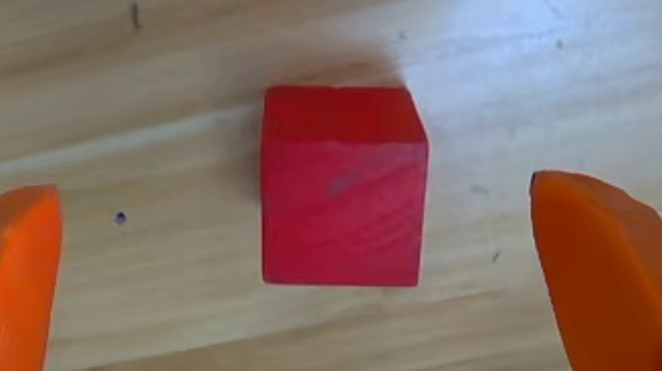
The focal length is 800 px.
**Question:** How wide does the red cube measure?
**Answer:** 4.0 centimeters.

